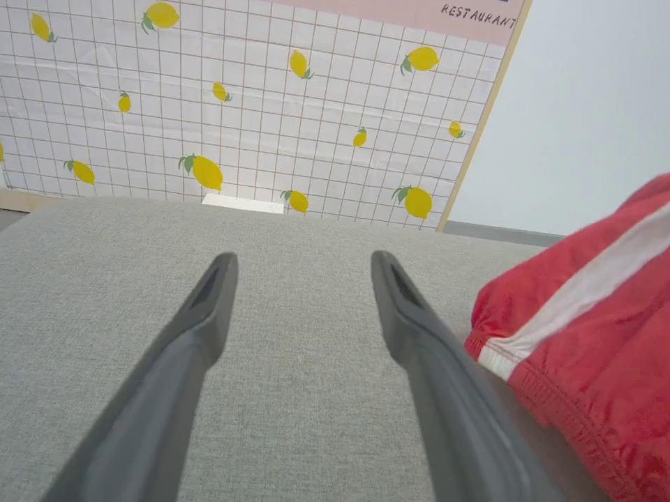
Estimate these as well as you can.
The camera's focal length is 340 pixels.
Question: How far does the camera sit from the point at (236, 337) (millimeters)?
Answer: Approx. 254 millimetres

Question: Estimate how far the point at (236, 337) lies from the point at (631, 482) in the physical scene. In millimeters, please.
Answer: Approx. 251 millimetres

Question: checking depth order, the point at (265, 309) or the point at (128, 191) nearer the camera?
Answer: The point at (265, 309)

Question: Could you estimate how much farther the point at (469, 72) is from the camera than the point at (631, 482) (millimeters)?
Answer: Approx. 640 millimetres

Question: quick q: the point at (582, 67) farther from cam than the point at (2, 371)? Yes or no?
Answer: Yes

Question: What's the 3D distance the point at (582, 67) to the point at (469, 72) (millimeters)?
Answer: Approx. 446 millimetres

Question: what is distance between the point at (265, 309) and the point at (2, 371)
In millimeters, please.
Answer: Approx. 184 millimetres

